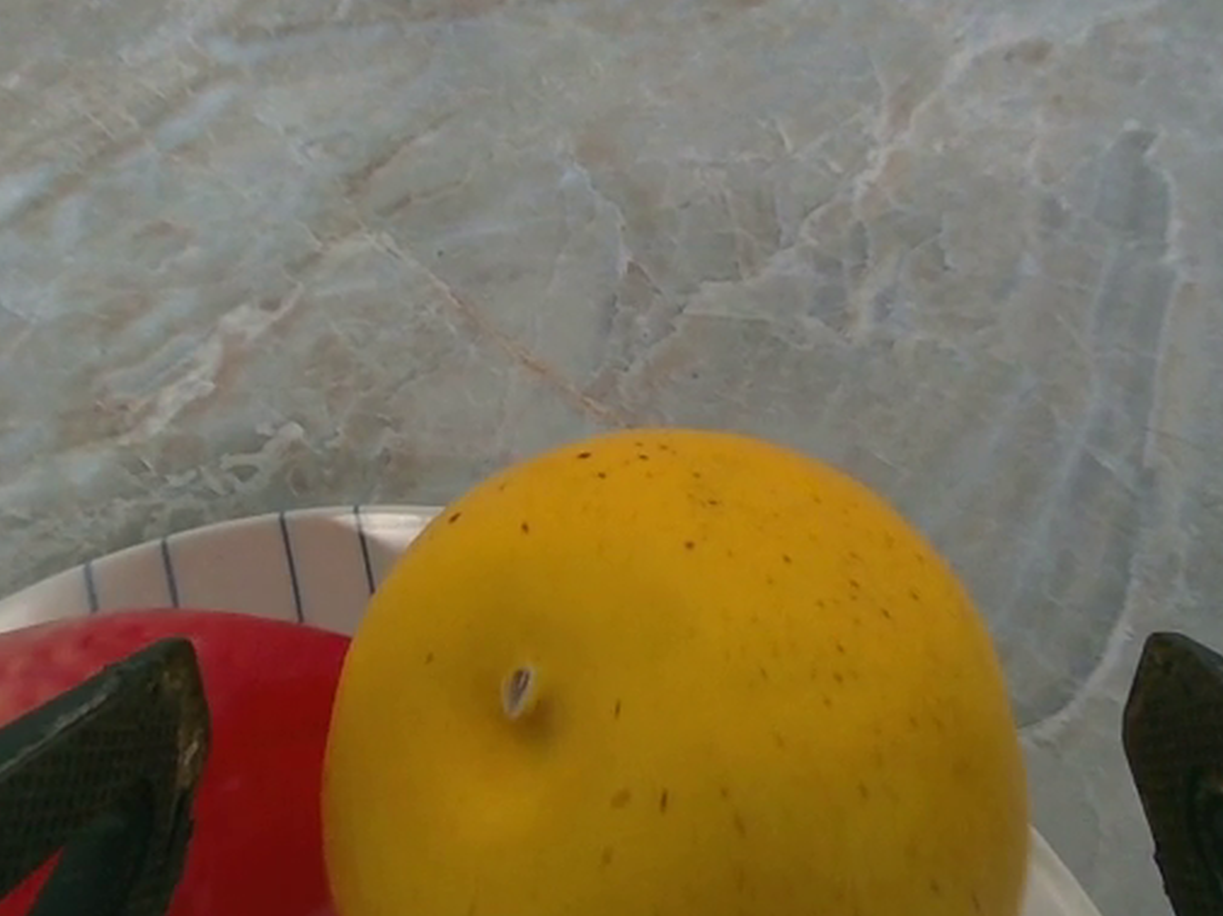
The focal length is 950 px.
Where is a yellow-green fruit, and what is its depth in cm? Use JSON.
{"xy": [669, 679], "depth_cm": 8.2}
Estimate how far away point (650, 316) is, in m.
0.192
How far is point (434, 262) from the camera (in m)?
0.197
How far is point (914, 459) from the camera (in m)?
0.180
